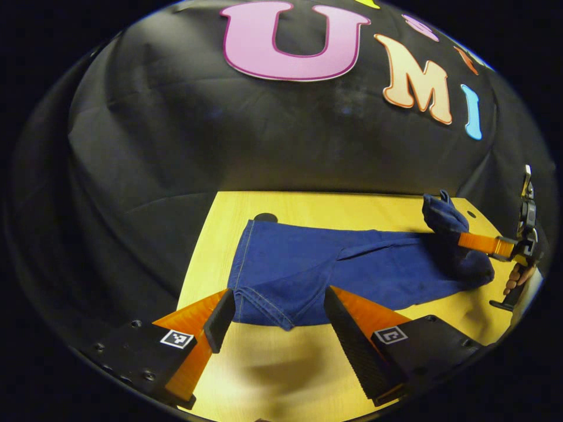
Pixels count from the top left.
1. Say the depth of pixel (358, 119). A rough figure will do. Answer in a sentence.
The camera's distance to pixel (358, 119) comes out to 38 cm.
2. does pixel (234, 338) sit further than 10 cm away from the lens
yes
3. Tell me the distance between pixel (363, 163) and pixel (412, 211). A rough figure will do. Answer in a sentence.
From pixel (363, 163) to pixel (412, 211) it is 24 cm.
